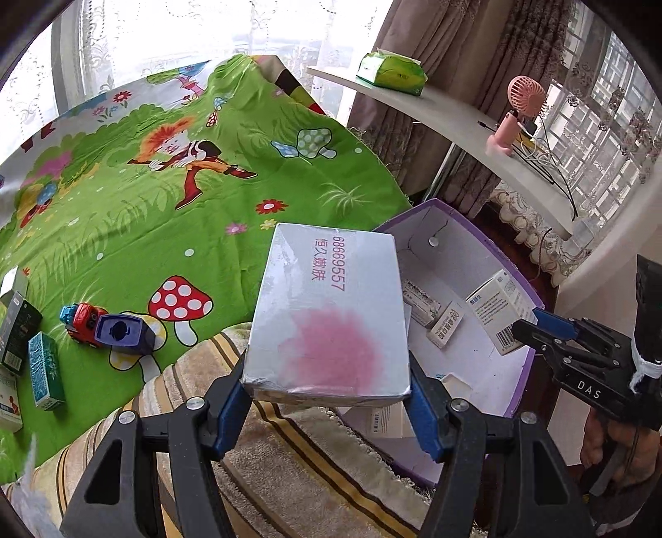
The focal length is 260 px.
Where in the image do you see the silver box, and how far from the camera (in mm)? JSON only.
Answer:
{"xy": [331, 314], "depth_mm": 104}

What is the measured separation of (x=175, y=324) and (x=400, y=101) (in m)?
0.50

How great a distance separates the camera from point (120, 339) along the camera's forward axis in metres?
0.15

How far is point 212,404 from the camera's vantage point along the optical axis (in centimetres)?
7.5

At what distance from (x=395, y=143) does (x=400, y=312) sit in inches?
43.48

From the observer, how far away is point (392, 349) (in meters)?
0.10

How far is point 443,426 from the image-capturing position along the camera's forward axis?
6.7 cm

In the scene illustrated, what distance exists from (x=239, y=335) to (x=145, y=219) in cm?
20.6

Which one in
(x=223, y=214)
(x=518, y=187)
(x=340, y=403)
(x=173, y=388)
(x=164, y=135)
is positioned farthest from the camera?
(x=164, y=135)

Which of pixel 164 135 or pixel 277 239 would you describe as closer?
pixel 277 239

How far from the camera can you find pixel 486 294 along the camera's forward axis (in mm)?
199

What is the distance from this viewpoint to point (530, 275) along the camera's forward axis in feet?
3.94

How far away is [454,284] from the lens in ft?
1.30

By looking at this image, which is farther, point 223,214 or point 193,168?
point 193,168

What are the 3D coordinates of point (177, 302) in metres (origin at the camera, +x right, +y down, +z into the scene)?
(-0.134, 0.014, 0.202)

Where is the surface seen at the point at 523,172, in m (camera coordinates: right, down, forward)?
(0.366, -0.211, 0.333)

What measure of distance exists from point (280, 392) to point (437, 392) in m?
0.06

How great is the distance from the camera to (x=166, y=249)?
9.00 inches
